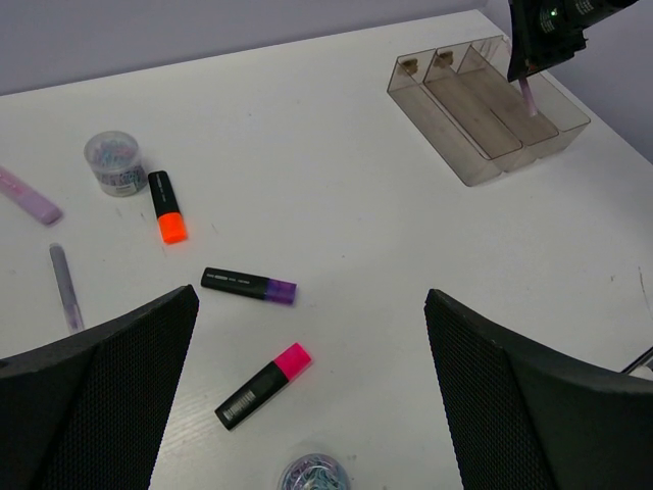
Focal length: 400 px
**Question:** How far is the pink-ended highlighter at column 263, row 384 from my fingertips, in metres? No need to be exact.
**Answer:** ~0.28 m.

**Question:** how much to nudge the hand left or right for the grey stick at column 66, row 286
Give it in metres. No need to be exact.
**Answer:** 0.27 m left.

**Question:** Looking down the gripper's axis, how far ahead of the tips is the grey stick at column 66, row 286, in metres? No need to be exact.
**Answer:** ~0.15 m.

